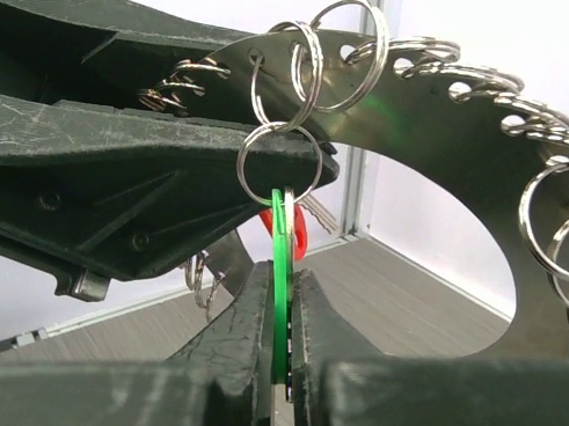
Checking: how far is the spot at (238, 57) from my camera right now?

Roughly 12.3 centimetres.

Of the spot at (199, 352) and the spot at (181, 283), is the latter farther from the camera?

Yes.

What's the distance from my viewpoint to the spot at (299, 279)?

Close to 13.0 centimetres.

